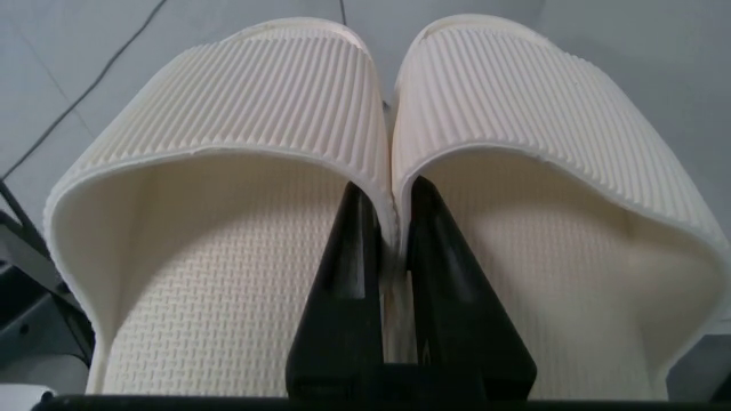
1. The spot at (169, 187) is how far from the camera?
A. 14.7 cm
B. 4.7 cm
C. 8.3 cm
A. 14.7 cm
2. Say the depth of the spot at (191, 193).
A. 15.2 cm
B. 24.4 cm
A. 15.2 cm
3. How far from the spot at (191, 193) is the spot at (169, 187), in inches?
0.3 in
